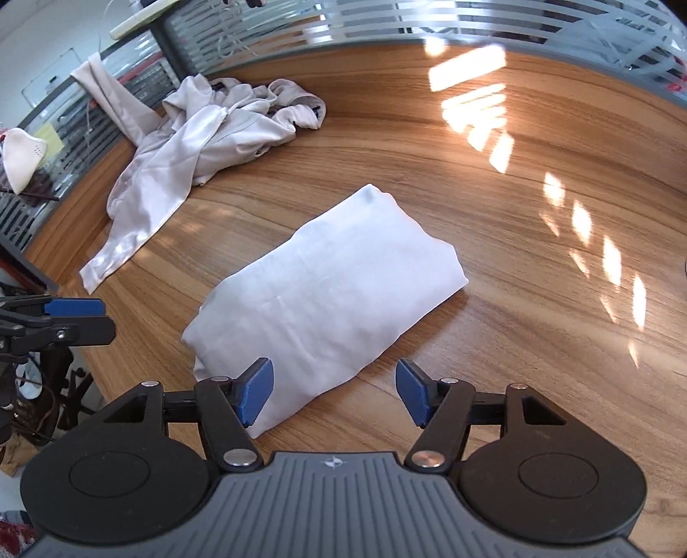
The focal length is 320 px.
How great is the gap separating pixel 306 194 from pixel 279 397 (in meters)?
0.270

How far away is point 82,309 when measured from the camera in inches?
8.53

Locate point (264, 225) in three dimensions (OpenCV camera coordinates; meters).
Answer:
(-0.088, -0.081, 0.402)

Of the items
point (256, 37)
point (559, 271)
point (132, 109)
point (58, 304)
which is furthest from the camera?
point (132, 109)

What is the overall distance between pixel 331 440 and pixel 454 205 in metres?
0.269

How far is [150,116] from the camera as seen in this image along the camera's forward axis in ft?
1.922

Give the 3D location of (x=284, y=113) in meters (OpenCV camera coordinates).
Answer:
(-0.078, -0.285, 0.468)

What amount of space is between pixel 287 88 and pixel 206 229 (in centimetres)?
30.7

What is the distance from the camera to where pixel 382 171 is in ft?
1.297

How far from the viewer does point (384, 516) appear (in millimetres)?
41

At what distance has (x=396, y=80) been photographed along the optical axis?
1.349 ft

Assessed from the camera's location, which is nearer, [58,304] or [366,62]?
[58,304]

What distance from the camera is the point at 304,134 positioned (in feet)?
1.686

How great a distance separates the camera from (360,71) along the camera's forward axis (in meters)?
0.429

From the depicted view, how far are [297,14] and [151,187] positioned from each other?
16.01 inches

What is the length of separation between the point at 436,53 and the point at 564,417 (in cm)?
45.7

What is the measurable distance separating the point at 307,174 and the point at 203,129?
0.805ft

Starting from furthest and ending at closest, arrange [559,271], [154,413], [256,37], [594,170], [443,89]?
[256,37] > [443,89] > [594,170] > [559,271] > [154,413]

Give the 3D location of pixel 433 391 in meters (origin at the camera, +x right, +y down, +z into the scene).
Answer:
(0.032, 0.033, 0.094)

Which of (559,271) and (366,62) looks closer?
(559,271)

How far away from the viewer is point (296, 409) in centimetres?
25.0

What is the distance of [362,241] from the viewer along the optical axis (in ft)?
0.876

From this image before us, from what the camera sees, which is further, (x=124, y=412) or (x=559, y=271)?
(x=559, y=271)
